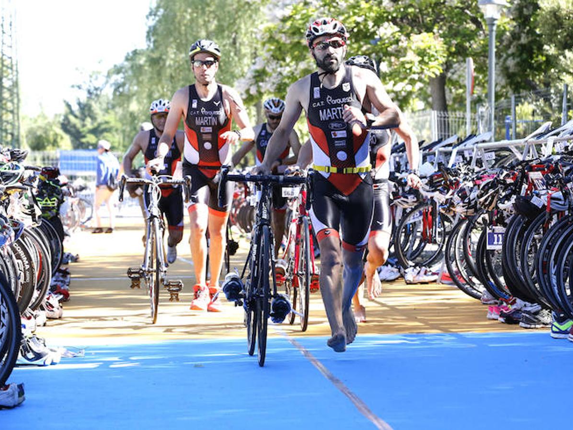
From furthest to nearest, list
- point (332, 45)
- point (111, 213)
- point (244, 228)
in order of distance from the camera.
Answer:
point (111, 213)
point (244, 228)
point (332, 45)

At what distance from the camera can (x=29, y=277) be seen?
26.1 feet

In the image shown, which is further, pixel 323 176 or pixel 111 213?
pixel 111 213

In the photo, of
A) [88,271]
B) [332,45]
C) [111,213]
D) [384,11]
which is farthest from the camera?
[384,11]

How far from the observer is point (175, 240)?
1170 cm

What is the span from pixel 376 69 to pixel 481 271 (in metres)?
1.78

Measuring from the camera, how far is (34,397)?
19.5ft

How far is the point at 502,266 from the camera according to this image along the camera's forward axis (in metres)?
8.52

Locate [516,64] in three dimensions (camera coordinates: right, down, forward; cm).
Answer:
(557, -365, 2898)

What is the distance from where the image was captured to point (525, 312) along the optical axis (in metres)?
8.56

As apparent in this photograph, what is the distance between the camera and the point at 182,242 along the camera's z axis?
1921cm

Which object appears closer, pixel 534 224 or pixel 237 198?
pixel 534 224

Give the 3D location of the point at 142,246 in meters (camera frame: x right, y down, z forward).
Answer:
(-2.29, 0.50, 19.08)

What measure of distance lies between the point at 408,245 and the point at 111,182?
11609mm

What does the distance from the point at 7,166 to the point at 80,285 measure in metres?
4.58

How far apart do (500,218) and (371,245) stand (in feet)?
4.36

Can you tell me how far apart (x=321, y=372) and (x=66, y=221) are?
52.3ft

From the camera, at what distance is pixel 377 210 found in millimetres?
7812

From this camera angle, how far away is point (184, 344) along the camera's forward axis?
7.87 m

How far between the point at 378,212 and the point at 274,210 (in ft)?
13.3

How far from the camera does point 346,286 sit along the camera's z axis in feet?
24.3

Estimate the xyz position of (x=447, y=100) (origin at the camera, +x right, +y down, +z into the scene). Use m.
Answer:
(5.06, -3.59, 37.55)

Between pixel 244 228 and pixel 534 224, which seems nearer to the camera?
pixel 534 224
